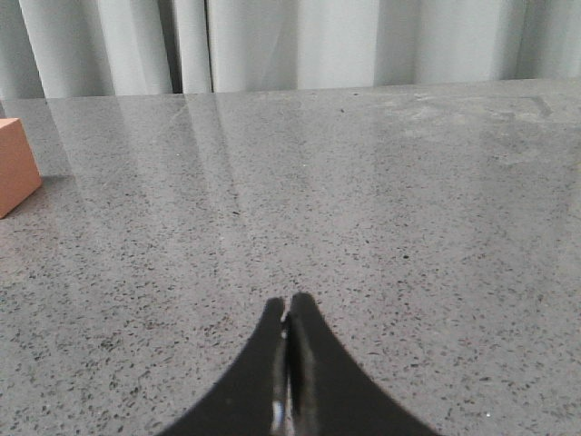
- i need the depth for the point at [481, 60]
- 60.1 centimeters
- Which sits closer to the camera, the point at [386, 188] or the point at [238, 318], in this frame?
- The point at [238, 318]
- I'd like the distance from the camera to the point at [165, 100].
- 61.7 centimeters
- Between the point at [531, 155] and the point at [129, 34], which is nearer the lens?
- The point at [531, 155]
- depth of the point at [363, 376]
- 7.7 centimeters
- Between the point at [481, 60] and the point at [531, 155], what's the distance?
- 27.0 centimeters
